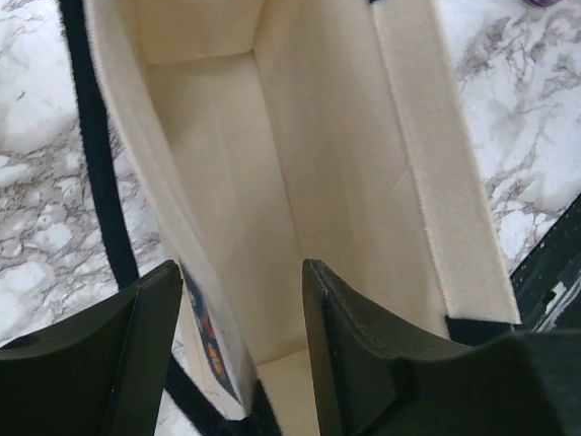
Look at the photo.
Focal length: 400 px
**What lateral correction lines the TCP up with the canvas bag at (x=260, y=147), in m?**
right 0.009 meters

**Report the distance the canvas bag lies ahead of the fingertips along the gripper's heading. In m, please.**
0.223 meters

